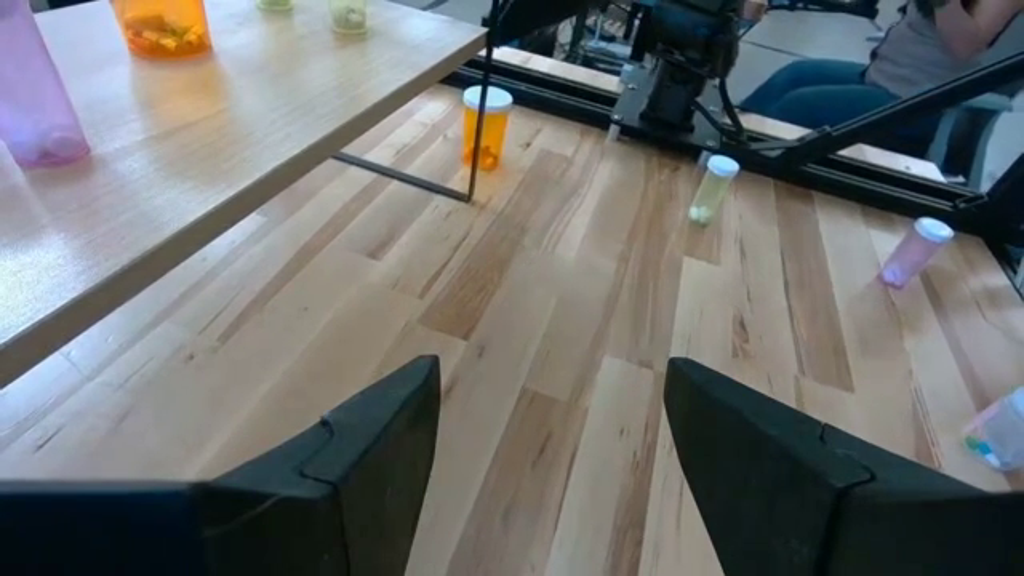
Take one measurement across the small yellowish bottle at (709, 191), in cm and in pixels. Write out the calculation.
True size ≈ 6.6 cm
Endpoints: (694, 222), (727, 157)
Size in the image = √((727 - 694)² + (222 - 157)²) = 73 px
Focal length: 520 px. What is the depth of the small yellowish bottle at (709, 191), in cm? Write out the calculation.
Distance from the camera = focal length × true size / size in the image = 520 × 6.6 / 73 = 47.0 cm
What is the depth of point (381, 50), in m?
0.316
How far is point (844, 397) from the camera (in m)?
0.363
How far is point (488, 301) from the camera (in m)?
0.382
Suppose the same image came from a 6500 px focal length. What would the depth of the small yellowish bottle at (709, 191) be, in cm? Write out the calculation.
Distance from the camera = focal length × true size / size in the image = 6500 × 6.6 / 73 = 587.7 cm
